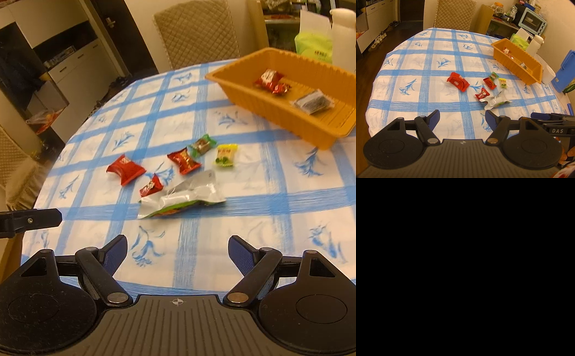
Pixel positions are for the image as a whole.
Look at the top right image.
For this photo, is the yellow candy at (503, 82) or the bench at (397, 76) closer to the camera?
The bench
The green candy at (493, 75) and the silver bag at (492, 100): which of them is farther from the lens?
The green candy
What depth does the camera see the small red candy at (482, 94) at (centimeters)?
Around 28.9 centimeters
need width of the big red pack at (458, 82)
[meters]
Around 0.034 meters
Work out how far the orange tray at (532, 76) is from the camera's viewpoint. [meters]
Around 0.335 meters
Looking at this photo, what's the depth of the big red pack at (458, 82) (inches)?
Around 11.7 inches
